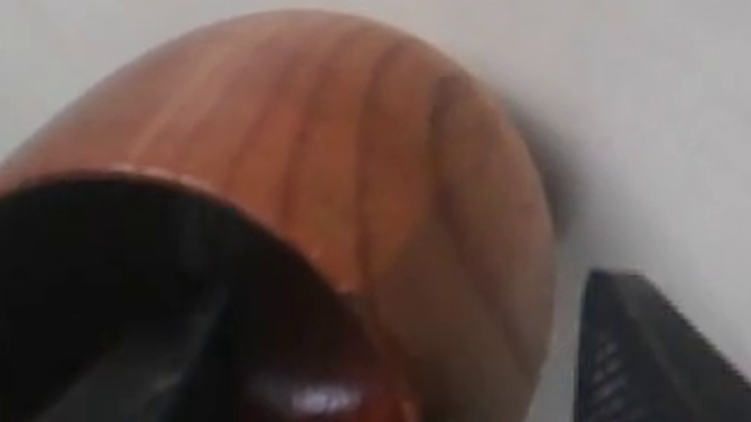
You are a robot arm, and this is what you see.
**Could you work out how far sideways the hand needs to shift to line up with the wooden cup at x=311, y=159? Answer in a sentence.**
Seen from the wrist camera, the wooden cup at x=311, y=159 is offset from the fingertips by 11 millimetres left.

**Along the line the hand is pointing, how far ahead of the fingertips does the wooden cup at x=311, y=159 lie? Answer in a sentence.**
Counting only the direction the gripper points, the wooden cup at x=311, y=159 is ahead of the jaw tips by 7 millimetres.

